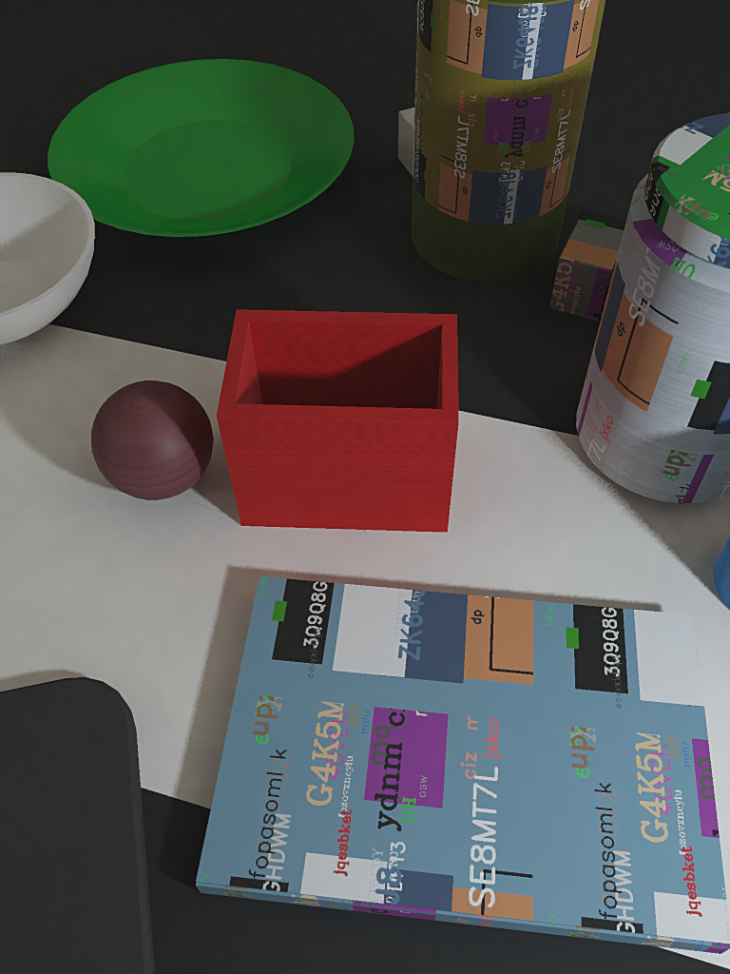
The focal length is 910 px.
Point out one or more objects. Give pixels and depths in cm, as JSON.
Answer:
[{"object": "book", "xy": [471, 765], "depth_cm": 34.0}, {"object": "plate", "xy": [201, 146], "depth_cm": 59.3}]

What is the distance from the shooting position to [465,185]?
0.47m

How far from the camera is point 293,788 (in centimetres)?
33.6

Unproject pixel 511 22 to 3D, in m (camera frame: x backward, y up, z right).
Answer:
(-0.399, 0.203, 0.064)

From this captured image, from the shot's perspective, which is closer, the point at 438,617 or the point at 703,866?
the point at 703,866

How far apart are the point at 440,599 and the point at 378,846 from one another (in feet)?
0.34

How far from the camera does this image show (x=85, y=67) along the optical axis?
662mm

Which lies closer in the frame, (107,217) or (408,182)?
(107,217)

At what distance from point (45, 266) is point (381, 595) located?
0.29m

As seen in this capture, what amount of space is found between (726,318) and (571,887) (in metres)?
0.21

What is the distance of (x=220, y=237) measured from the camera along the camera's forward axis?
544 mm

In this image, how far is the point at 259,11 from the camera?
705mm

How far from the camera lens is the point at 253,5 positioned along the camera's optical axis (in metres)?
0.71

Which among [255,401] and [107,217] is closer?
[255,401]

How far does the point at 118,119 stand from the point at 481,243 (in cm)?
26.9

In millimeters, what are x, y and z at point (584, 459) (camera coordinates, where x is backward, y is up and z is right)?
(-440, 13, 106)

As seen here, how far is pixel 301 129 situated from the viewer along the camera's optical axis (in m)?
0.59

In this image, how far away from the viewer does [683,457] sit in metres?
0.39
